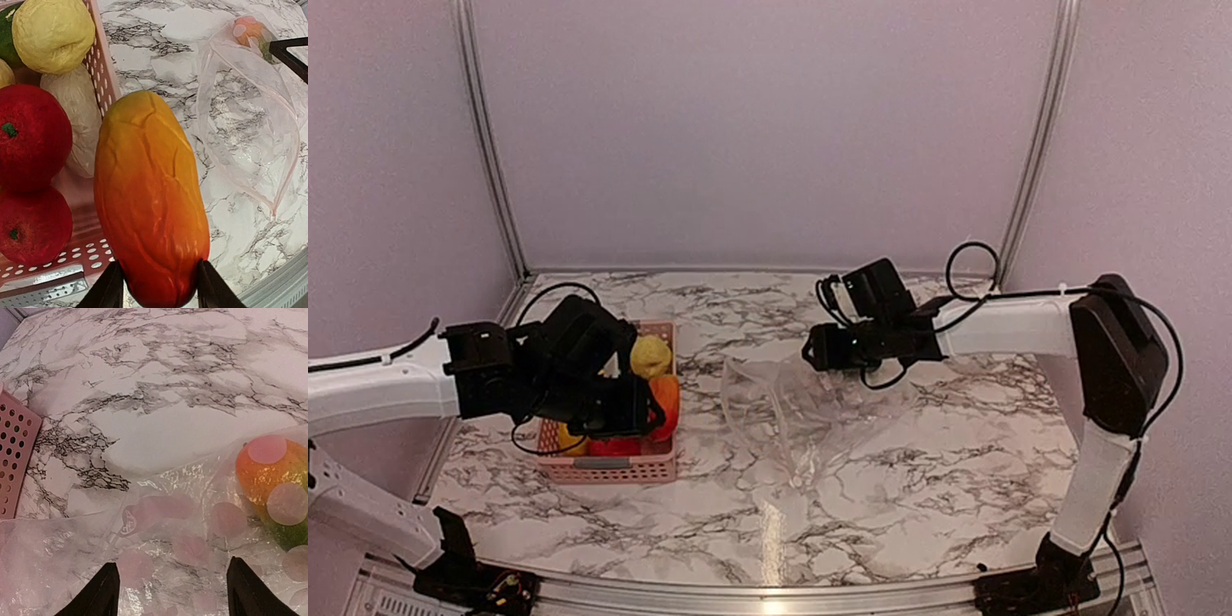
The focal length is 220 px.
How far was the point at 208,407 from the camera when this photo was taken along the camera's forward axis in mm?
204

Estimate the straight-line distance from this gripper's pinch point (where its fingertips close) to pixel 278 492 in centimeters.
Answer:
7.5

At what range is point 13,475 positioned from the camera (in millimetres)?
246

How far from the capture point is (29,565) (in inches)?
8.92

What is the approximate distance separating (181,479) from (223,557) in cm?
7.6

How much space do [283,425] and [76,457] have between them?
0.218m

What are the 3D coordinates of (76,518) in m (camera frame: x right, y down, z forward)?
(-0.083, 0.059, 0.220)

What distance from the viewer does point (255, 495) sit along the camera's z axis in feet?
0.416

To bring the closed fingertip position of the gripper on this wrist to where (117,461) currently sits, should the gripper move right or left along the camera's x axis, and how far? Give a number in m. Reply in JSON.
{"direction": "left", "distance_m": 0.045}

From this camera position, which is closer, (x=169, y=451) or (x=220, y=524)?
(x=220, y=524)

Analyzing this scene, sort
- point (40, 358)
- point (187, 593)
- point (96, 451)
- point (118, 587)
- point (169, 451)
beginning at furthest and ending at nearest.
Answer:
1. point (40, 358)
2. point (96, 451)
3. point (169, 451)
4. point (187, 593)
5. point (118, 587)

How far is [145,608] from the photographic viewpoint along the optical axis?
171 mm

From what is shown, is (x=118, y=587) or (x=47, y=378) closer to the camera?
(x=118, y=587)

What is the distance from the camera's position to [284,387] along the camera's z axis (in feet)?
0.599

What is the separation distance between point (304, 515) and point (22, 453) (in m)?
0.303

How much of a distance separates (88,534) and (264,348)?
0.897 ft

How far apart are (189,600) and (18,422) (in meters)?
0.273

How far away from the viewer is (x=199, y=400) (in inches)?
8.25

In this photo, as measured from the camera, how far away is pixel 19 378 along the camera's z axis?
1.161ft

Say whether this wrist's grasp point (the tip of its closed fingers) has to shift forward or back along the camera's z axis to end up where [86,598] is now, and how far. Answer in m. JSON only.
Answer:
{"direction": "back", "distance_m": 0.030}

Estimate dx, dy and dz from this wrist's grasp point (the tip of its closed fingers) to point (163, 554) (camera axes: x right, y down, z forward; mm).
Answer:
(-1, 30, 86)

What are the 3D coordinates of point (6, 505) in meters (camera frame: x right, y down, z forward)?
(-0.190, 0.055, 0.237)

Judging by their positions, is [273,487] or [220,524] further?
[220,524]

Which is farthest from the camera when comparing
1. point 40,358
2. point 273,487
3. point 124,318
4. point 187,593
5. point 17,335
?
point 17,335

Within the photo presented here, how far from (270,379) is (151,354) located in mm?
144

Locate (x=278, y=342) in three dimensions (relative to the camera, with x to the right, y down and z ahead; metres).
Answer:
(0.138, -0.135, 0.197)

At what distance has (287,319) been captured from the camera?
0.660 feet
